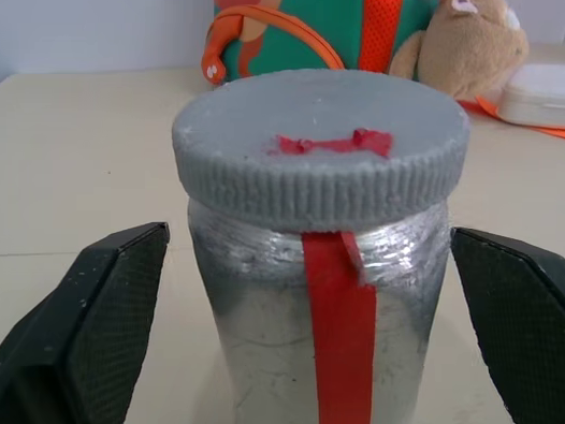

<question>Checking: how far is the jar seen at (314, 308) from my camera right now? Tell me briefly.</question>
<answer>Somewhere near 65mm.</answer>
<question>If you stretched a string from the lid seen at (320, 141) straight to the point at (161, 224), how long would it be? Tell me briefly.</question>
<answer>About 45mm.</answer>
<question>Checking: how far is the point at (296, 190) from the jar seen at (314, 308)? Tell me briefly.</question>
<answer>Just about 19mm.</answer>
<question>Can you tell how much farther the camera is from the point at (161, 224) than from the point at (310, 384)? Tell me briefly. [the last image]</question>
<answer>Roughly 24mm farther from the camera.</answer>
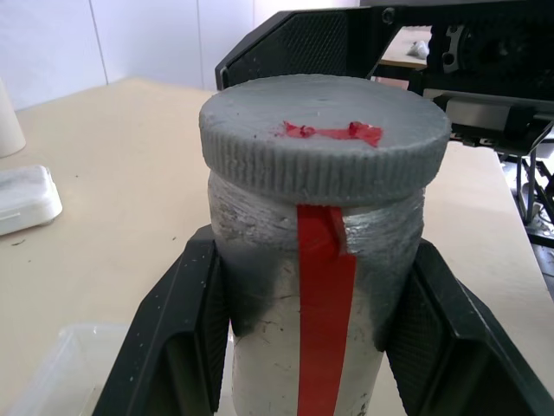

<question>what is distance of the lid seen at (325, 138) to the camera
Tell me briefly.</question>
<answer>Depth: 56mm.</answer>
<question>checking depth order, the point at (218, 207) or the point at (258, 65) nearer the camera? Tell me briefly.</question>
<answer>Pretty sure it's the point at (218, 207).</answer>
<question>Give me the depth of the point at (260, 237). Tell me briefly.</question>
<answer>Its depth is about 62mm.</answer>
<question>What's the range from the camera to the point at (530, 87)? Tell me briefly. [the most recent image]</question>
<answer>99mm.</answer>
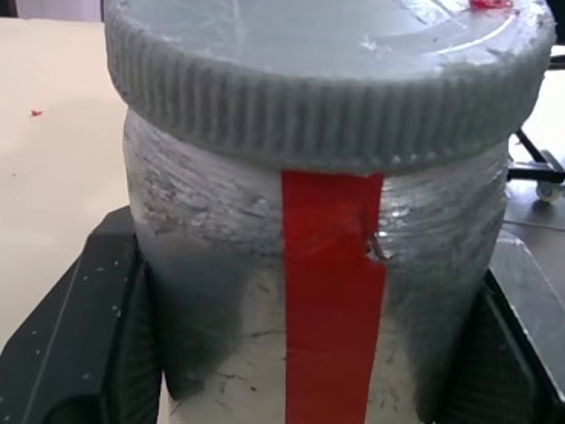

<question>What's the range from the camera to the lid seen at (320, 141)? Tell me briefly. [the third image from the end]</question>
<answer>The lid seen at (320, 141) sits about 67mm away.</answer>
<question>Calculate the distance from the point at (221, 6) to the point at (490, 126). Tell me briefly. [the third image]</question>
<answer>30mm</answer>
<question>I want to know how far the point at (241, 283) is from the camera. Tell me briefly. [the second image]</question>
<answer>The point at (241, 283) sits about 71mm away.</answer>
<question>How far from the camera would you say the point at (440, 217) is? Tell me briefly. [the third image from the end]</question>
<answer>Depth: 73mm.</answer>
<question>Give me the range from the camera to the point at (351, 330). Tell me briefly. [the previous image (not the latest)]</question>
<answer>I'd estimate 69mm.</answer>
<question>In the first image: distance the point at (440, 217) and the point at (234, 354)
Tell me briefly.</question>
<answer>Close to 45mm.</answer>
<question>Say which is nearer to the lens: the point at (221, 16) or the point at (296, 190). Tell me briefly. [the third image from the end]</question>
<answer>The point at (296, 190) is in front.</answer>
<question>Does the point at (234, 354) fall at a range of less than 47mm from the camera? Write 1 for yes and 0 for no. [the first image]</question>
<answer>0</answer>
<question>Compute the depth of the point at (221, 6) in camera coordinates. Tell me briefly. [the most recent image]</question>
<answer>62mm.</answer>
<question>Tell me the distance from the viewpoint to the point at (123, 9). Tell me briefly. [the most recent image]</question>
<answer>Estimated at 60mm.</answer>
